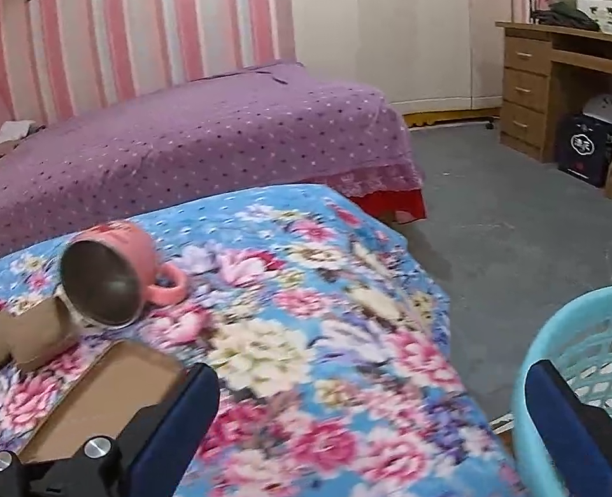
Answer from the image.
Question: Tell me if the floral table at 320,426 is nearer to the camera than 10 cm.
A) No
B) Yes
Answer: A) No

Question: How far does the floral table at 320,426 sit from point 309,227?
A) 12.0 cm
B) 20.0 cm
C) 33.1 cm
Answer: B) 20.0 cm

Question: Under 50 cm from the camera, point 325,230?
A) No
B) Yes
Answer: B) Yes

Question: How far away from the viewer does point 302,106 sit?
A) 97.0 cm
B) 159.8 cm
C) 35.8 cm
D) 58.9 cm
Answer: A) 97.0 cm

Question: Would point 456,362 be more than 50 cm from the camera in this shot?
A) Yes
B) No
Answer: A) Yes

